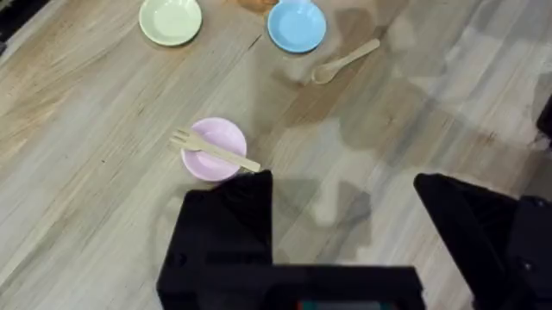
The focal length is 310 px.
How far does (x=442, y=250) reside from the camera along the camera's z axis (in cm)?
39.7

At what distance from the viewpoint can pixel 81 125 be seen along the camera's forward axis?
0.39m

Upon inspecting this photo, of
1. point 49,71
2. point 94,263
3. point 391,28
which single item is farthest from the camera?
point 391,28

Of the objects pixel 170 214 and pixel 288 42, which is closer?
pixel 170 214

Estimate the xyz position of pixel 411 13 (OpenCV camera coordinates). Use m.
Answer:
(0.199, -0.208, 0.451)

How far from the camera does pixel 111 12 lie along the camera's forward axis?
1.355ft

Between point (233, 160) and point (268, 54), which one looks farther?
point (268, 54)

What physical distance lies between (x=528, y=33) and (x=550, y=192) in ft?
0.77

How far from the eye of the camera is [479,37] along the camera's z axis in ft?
1.49

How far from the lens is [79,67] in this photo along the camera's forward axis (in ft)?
1.30

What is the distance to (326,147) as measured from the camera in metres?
0.41

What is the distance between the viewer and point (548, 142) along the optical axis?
1.428 feet

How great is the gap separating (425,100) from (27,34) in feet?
1.73

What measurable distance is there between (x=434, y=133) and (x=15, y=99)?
1.755ft

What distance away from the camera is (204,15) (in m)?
0.42

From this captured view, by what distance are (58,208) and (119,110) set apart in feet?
0.44

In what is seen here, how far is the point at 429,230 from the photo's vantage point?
0.40 metres

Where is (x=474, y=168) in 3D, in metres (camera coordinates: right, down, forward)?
(0.269, 0.014, 0.419)

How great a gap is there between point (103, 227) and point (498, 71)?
22.21 inches

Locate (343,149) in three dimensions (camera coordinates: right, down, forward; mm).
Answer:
(91, -11, 408)

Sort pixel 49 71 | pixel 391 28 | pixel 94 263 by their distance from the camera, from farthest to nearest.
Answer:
1. pixel 391 28
2. pixel 49 71
3. pixel 94 263

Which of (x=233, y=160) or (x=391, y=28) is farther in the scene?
(x=391, y=28)

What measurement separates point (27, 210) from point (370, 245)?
1.344ft
